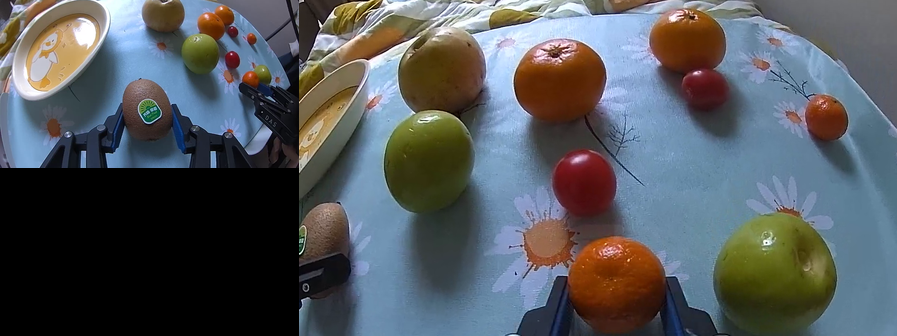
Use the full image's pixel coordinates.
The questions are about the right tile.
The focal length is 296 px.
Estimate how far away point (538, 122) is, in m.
0.183
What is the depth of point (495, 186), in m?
0.159
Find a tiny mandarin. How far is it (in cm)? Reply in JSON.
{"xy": [826, 117], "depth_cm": 16.4}
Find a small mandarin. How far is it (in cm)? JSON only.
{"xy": [617, 282], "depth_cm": 9.7}
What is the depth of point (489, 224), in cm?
14.8
